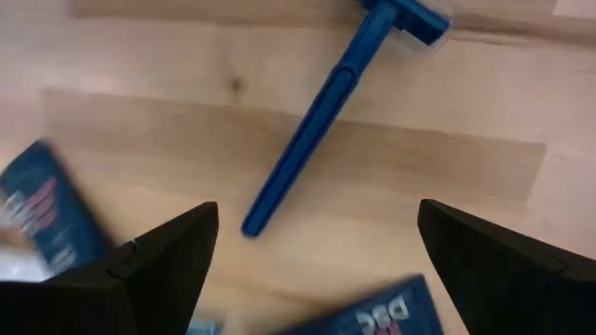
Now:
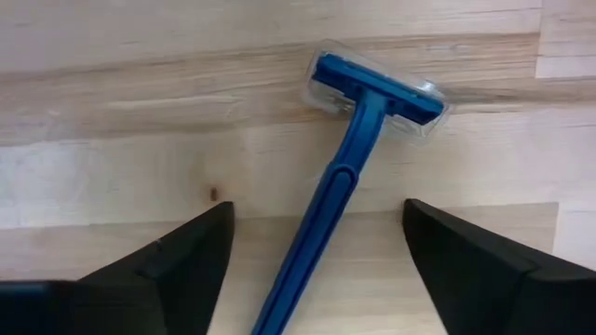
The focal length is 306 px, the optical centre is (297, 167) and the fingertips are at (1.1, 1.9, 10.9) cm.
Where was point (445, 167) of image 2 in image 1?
[445, 91]
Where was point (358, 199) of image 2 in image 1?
[362, 110]
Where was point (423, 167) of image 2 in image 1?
[424, 88]
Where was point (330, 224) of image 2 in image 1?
[329, 120]
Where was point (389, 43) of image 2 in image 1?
out of view
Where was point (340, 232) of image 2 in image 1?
[341, 137]
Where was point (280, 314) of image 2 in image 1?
[272, 197]
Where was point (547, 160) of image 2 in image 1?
[543, 101]
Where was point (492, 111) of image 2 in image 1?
[500, 43]
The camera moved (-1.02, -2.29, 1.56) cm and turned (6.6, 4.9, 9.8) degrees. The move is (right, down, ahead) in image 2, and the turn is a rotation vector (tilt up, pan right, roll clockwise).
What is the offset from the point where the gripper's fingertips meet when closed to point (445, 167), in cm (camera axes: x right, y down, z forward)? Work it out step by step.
Same point in image 1: (445, 91)
Lens distortion: small
Without the rotation = (445, 91) rotated by (-6.6, -4.9, -9.8) degrees = (400, 109)
Parallax in y = 109 - 167 = -58 px
Pixels from centre = 109 - 167 = -58 px
Depth = (focal length · move down - pixels from centre · move ahead) / parallax = (306 · (-2.29) - (-58) · 1.56) / (-58) = (-700.74 - (-90.48)) / (-58) = -610.26 / (-58) = 10.5 cm
Right of the camera = (x - centre x) · depth / focal length = (445 - 297) · 10.5 / 306 = 5.1 cm
Down from the camera = (y - centre y) · depth / focal length = (167 - 167) · 10.5 / 306 = 0.0 cm
From the fingertips = (right, down, depth) - fingertips = (5.1, 0.0, 10.5) - (1.1, 1.9, 10.9) = (4.0, -1.9, -0.4) cm
Between the fingers? no
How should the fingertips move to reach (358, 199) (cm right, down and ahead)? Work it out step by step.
Same point in image 1: (362, 110)
Lens distortion: small
Without the rotation = (362, 110) rotated by (-6.6, -4.9, -9.8) degrees = (327, 139)
Parallax in y = 139 - 199 = -60 px
Pixels from centre = 139 - 167 = -28 px
Depth = (focal length · move down - pixels from centre · move ahead) / parallax = (306 · (-2.29) - (-28) · 1.56) / (-60) = (-700.74 - (-43.68)) / (-60) = -657.06 / (-60) = 11.0 cm
Right of the camera = (x - centre x) · depth / focal length = (358 - 297) · 11.0 / 306 = 2.2 cm
Down from the camera = (y - centre y) · depth / focal length = (199 - 167) · 11.0 / 306 = 1.2 cm
From the fingertips = (right, down, depth) - fingertips = (2.2, 1.2, 11.0) - (1.1, 1.9, 10.9) = (1.1, -0.7, 0.1) cm
Between the fingers? yes
